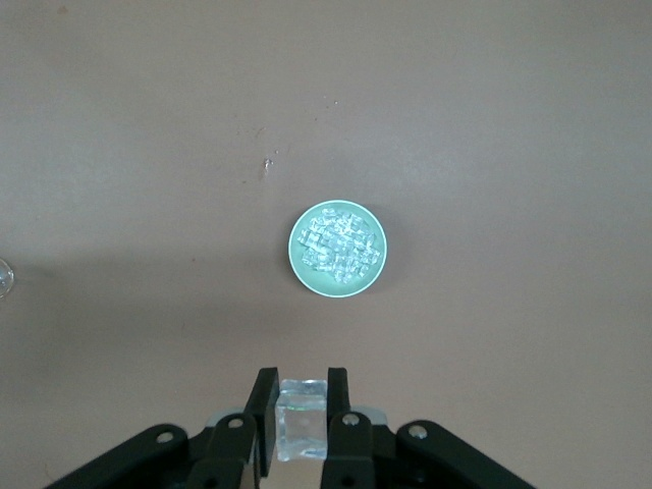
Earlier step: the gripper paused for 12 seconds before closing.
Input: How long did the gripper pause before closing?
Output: It paused for 12 seconds.
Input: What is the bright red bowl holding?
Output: The bowl is pale green, not red; it holds small clear pieces.
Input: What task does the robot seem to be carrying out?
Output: It seems to be moving clear, ice-like cubes, perhaps to or from a bowl.
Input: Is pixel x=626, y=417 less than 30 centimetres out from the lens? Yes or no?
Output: no
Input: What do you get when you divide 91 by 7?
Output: Dividing 91 by 7 gives 13.
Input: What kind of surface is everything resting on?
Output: Everything is on a plain, smooth greyish-beige surface with a few small marks.
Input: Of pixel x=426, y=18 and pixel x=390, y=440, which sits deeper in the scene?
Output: pixel x=426, y=18
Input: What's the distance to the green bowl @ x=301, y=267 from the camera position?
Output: approx. 56.6 centimetres
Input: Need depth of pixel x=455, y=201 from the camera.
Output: approx. 58.2 centimetres
